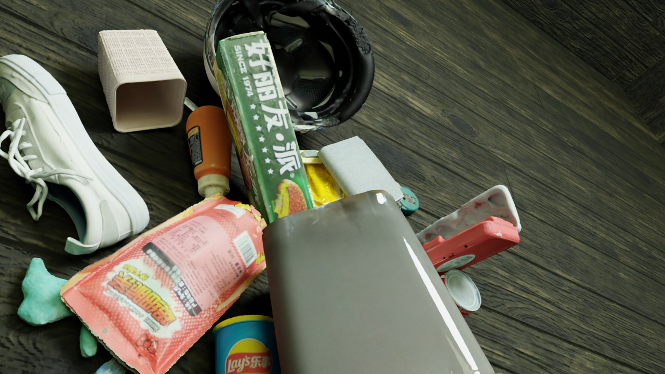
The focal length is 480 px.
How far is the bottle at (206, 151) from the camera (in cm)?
65.5
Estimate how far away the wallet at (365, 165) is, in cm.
75.8
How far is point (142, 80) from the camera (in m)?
0.598
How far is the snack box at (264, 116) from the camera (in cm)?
61.5
